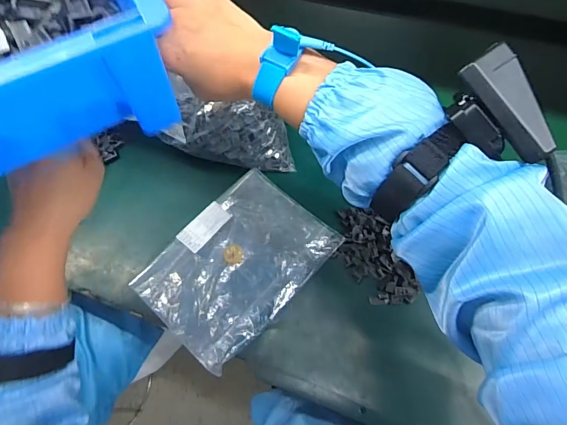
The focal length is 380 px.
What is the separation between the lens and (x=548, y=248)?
0.20m

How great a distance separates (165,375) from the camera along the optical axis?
1119mm

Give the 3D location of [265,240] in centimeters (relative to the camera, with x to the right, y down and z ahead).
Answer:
(-2.4, 3.7, 50.5)

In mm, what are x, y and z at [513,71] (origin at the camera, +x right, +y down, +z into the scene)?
(131, -80, 219)

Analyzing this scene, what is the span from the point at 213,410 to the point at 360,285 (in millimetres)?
823

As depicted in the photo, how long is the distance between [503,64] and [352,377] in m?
0.35

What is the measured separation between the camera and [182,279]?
1.615ft

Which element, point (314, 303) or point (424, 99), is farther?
point (314, 303)

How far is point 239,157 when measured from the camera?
0.53 metres

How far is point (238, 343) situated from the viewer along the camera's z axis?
0.46 metres

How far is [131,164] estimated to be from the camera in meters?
0.57

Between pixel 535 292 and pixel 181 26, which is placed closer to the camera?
pixel 535 292

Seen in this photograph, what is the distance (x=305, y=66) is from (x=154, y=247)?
348 mm

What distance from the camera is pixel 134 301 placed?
19.27 inches

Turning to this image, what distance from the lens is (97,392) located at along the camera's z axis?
25.45 inches

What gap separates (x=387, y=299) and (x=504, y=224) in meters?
0.28

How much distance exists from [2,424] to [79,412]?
5.6 centimetres

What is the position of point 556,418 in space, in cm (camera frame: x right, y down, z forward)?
(12.4, 9.4, 17.5)

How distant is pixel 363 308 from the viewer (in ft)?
1.54

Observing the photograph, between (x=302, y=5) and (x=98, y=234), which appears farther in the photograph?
(x=302, y=5)

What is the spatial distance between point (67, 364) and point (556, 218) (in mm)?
364

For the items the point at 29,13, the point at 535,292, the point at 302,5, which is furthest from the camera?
the point at 302,5

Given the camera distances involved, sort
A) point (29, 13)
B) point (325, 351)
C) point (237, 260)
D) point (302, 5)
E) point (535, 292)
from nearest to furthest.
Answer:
1. point (535, 292)
2. point (29, 13)
3. point (325, 351)
4. point (237, 260)
5. point (302, 5)
